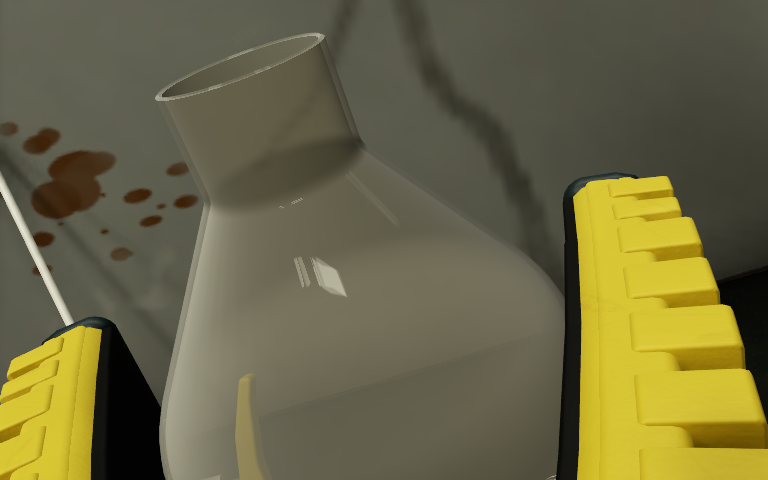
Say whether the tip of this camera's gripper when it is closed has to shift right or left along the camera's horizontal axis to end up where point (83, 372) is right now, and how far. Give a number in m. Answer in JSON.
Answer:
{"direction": "left", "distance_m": 0.046}

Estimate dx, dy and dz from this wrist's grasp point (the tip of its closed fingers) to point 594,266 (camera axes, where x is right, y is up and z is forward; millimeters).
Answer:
(39, 11, -37)

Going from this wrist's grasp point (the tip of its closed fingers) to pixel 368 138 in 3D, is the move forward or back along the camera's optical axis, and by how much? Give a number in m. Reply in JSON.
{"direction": "forward", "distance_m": 0.180}

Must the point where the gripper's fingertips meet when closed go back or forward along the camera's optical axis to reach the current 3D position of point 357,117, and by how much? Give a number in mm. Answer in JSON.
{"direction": "forward", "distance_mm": 175}

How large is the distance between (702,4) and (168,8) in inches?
9.45

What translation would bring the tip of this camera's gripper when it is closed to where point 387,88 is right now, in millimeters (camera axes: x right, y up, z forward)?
(8, 85, 171)

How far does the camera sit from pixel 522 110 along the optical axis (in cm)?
32.1

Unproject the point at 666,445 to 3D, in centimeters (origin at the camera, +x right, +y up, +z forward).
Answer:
(2.9, -2.1, 6.9)

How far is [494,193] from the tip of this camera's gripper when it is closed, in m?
0.212

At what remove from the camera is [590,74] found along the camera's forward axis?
1.041 feet

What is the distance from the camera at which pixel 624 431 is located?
2.85 inches

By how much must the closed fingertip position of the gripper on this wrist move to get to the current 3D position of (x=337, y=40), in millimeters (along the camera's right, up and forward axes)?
(-14, 104, 159)

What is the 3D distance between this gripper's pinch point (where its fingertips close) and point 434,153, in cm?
19.7

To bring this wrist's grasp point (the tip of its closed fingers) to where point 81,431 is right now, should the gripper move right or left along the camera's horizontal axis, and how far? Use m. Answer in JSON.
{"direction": "left", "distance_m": 0.040}

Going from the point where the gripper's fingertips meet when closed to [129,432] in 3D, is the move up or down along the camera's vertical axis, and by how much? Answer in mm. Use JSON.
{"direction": "down", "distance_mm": 18}

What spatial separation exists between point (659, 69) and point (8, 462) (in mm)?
311

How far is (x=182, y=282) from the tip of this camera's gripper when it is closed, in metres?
0.223

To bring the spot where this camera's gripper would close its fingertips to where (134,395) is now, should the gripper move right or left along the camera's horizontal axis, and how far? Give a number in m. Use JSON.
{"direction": "left", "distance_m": 0.042}

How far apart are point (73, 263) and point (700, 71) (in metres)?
0.319

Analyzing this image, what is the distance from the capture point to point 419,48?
0.304 metres
